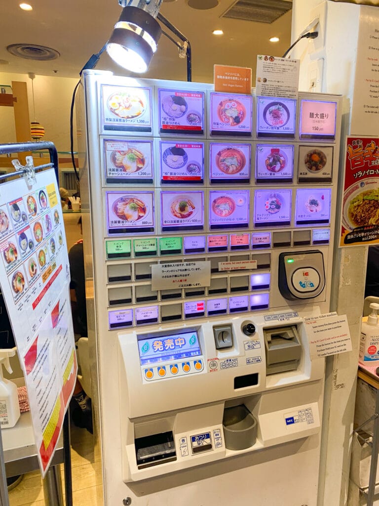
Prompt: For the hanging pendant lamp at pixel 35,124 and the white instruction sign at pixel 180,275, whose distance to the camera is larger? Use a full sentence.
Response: Of the two, the hanging pendant lamp at pixel 35,124 and the white instruction sign at pixel 180,275, the farther is the hanging pendant lamp.

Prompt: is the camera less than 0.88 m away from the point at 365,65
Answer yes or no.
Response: no

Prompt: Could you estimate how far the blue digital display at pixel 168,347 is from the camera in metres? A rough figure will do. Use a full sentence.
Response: The camera is separated from the blue digital display at pixel 168,347 by 1.3 m.

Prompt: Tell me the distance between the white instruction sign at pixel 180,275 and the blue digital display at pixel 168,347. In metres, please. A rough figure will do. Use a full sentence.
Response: Measured in 3D, the distance from the white instruction sign at pixel 180,275 to the blue digital display at pixel 168,347 is 0.2 m.

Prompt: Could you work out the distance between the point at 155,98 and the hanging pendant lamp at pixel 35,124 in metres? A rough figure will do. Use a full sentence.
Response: The direct distance between the point at 155,98 and the hanging pendant lamp at pixel 35,124 works out to 2.4 m.

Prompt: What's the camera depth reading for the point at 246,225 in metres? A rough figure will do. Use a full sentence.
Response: Relative to the camera, the point at 246,225 sits at a depth of 1.3 m.

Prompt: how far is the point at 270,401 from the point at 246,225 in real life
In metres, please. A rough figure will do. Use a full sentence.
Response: The estimated distance from the point at 270,401 to the point at 246,225 is 0.5 m.

